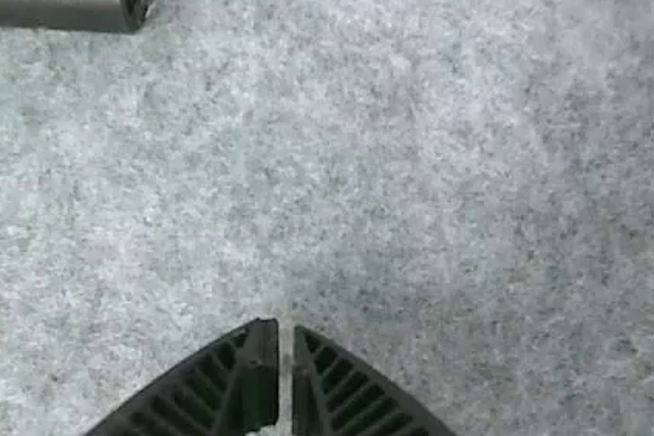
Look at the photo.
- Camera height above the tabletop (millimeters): 141
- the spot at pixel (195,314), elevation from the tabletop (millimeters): 0
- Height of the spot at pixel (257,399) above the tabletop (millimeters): 22
